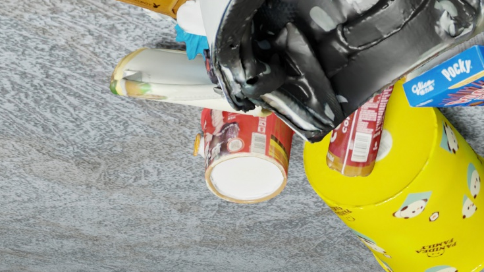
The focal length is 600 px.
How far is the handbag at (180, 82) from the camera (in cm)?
64.7
